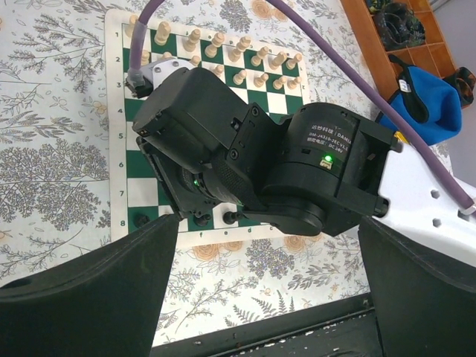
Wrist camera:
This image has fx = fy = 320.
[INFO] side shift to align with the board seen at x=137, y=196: left 17.2 centimetres
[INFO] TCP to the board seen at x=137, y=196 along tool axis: 16.5 centimetres
